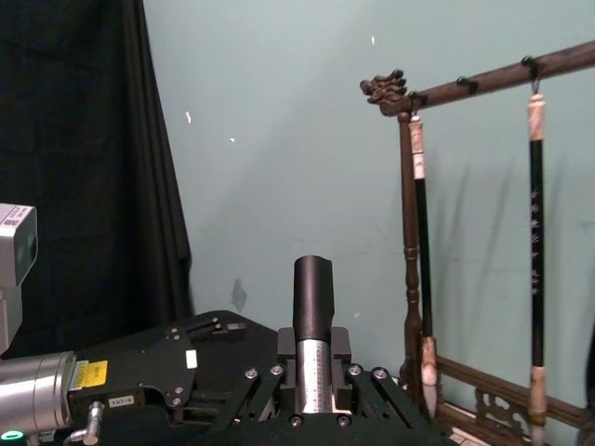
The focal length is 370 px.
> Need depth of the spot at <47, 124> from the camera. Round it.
It's about 0.78 m away.
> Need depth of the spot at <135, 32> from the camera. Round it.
It's about 0.90 m away.
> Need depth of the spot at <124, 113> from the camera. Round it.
It's about 0.90 m away.
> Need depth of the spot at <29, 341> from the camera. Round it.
It's about 0.76 m away.
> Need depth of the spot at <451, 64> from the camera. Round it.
It's about 0.39 m away.
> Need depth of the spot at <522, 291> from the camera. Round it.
It's about 0.36 m away.
